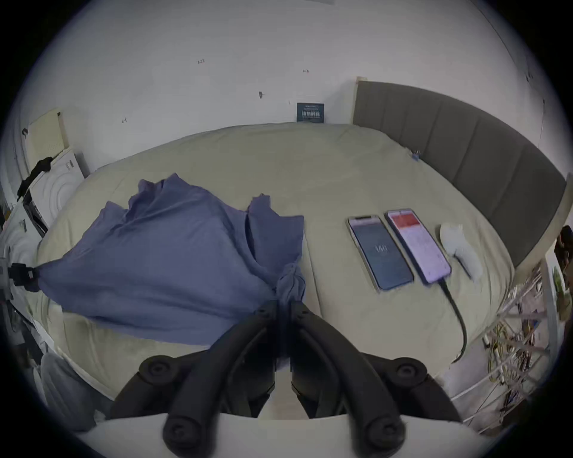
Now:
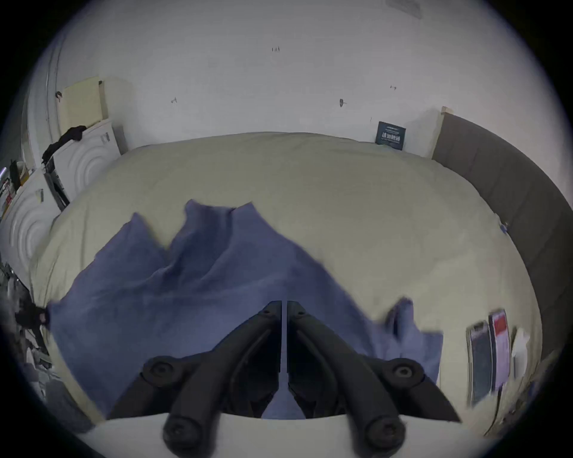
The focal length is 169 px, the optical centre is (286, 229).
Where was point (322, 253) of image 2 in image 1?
[215, 186]
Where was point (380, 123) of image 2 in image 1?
[299, 104]
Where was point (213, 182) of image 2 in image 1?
[159, 171]
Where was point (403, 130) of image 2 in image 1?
[321, 105]
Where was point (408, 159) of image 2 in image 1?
[322, 127]
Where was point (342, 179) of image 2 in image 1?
[245, 149]
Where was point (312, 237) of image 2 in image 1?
[211, 180]
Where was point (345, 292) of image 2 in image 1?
[223, 199]
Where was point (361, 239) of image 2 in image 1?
[243, 175]
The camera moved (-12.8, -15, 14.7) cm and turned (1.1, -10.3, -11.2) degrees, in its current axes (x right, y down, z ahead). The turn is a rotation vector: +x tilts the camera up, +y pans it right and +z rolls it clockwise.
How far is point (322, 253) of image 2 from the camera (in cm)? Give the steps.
In image 1: (215, 186)
Lens distortion: too large to triangulate
Depth by eye ≈ 23.8 cm
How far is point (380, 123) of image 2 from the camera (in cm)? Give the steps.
In image 1: (299, 104)
Lens distortion: too large to triangulate
Depth by eye ≈ 69.6 cm
